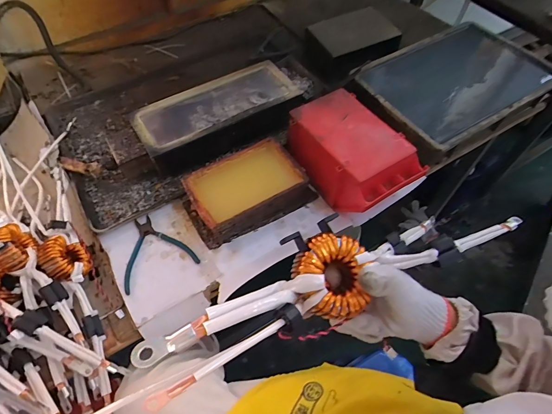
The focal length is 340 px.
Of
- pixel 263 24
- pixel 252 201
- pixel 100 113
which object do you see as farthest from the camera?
pixel 263 24

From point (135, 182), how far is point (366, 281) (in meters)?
0.547

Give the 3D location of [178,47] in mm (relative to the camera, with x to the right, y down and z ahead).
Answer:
(-280, -458, 977)

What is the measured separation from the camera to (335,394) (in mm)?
477

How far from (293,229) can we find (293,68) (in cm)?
39.2

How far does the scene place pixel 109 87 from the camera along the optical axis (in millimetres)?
857

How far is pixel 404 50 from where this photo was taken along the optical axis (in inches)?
34.38

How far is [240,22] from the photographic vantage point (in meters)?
1.052

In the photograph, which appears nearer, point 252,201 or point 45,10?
point 252,201

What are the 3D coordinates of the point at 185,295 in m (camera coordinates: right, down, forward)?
(-0.150, 0.147, 0.564)

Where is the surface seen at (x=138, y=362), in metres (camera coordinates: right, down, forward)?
(-0.103, 0.117, 0.255)

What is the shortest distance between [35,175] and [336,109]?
0.621 meters

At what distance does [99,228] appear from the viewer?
2.056 feet

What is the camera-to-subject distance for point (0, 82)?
0.780 m

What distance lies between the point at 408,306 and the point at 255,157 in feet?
1.329

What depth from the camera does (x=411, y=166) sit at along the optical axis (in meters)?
0.600

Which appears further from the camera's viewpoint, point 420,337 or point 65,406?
point 65,406

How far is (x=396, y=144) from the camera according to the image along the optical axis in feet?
1.962

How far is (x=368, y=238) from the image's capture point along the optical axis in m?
1.568

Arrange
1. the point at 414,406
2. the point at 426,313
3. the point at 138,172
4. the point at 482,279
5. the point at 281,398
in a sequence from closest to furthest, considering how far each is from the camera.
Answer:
1. the point at 426,313
2. the point at 414,406
3. the point at 281,398
4. the point at 138,172
5. the point at 482,279

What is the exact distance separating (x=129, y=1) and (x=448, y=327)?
3.635 feet

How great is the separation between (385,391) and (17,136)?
0.863m

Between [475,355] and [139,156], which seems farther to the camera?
[139,156]
